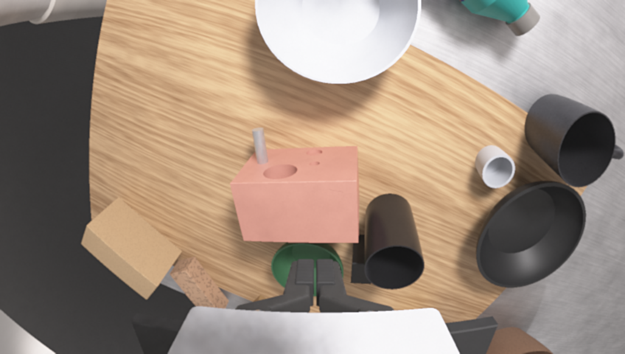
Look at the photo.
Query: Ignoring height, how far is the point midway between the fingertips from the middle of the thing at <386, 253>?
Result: 9.4 centimetres
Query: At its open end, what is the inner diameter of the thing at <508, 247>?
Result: 13.4 centimetres
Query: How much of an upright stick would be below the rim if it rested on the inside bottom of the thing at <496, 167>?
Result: 2.4 centimetres
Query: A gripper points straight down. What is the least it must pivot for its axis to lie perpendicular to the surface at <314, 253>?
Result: 0 deg
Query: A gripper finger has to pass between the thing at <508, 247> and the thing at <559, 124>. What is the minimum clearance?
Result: 1.3 centimetres
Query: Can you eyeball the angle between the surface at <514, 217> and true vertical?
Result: 90 deg
